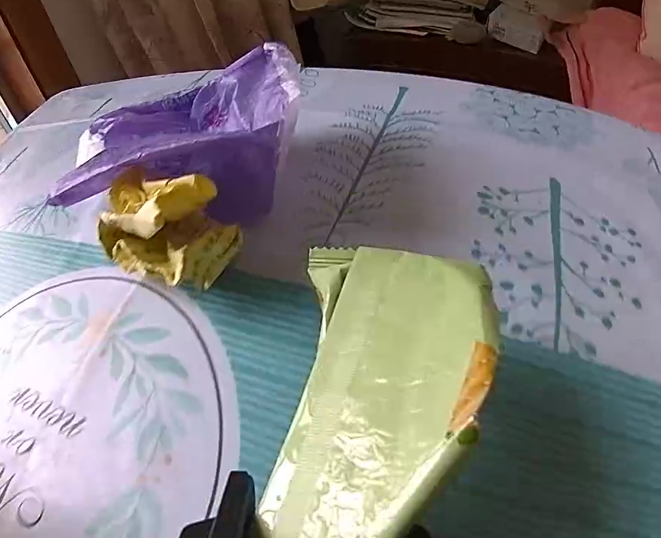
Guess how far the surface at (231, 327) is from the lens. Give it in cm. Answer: 18.6 cm or so.
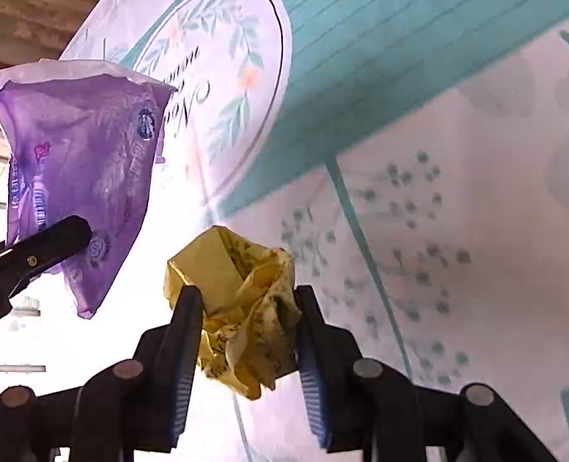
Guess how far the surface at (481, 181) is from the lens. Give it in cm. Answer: 13.7 cm or so.
